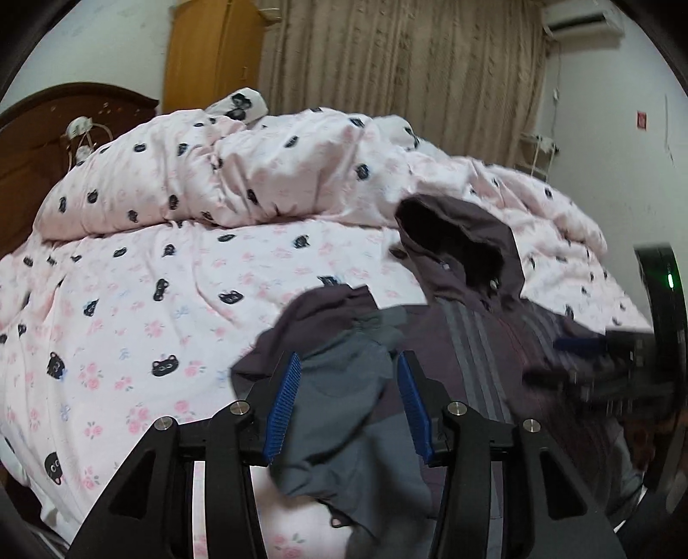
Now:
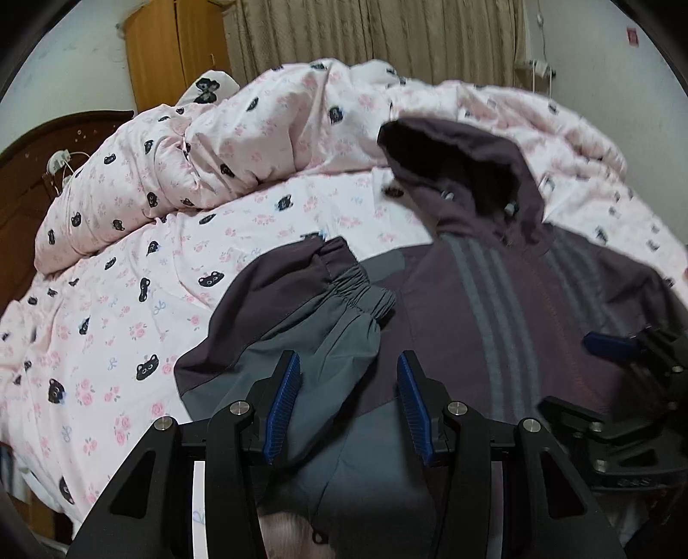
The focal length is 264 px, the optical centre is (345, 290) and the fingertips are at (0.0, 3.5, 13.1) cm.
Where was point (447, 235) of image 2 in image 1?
[441, 299]
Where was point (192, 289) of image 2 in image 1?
[214, 302]
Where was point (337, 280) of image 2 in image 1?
[362, 319]
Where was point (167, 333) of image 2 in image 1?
[189, 338]
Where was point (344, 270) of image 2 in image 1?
[368, 312]
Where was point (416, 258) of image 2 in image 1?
[415, 314]
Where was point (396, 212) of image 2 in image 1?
[400, 272]
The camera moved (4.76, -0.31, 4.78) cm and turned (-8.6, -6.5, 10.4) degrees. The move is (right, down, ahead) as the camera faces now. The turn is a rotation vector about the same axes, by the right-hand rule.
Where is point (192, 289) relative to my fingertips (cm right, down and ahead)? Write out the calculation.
Match in image 1: (214, 302)
Lens distortion: too large to triangulate
Depth by eye ≈ 26.2 cm
Right of the camera ≈ -17.2 cm
Down from the camera ≈ -0.1 cm
Offset = (right, down, depth) - fingertips = (-17.2, -0.1, 26.2) - (0.0, 3.5, 13.1) = (-17.2, -3.6, 13.1) cm
Between the fingers? no
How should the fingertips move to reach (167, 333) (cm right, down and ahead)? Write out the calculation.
Match in image 1: (189, 338)
Lens distortion: too large to triangulate
Depth by eye ≈ 21.3 cm
Right of the camera ≈ -17.4 cm
Down from the camera ≈ 4.2 cm
Offset = (right, down, depth) - fingertips = (-17.4, 4.2, 21.3) - (0.0, 3.5, 13.1) = (-17.4, 0.7, 8.2) cm
Between the fingers? no
